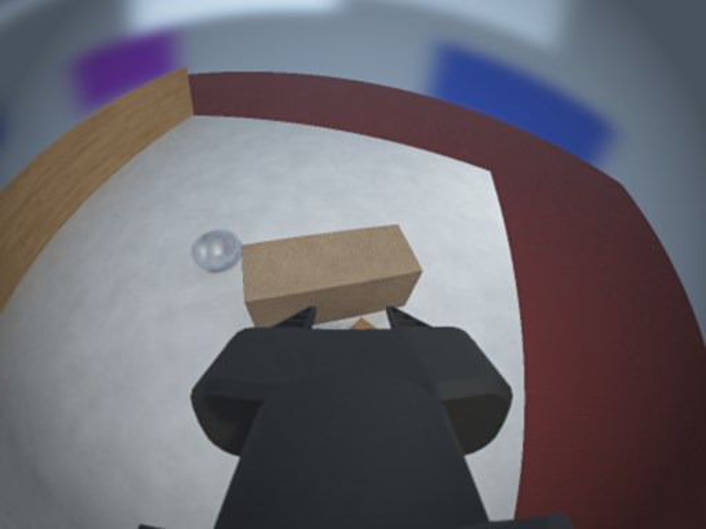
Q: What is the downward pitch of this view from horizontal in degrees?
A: around 51°
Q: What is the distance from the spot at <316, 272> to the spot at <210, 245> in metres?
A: around 0.248 metres
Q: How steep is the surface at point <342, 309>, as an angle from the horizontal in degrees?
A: around 90°
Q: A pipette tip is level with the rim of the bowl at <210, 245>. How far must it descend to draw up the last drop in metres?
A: around 0.038 metres
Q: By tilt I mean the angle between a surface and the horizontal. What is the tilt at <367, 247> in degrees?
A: around 0°
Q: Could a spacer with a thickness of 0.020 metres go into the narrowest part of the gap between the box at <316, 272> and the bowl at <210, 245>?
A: yes
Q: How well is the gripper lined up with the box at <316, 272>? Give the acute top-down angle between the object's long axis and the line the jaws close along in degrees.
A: around 16°
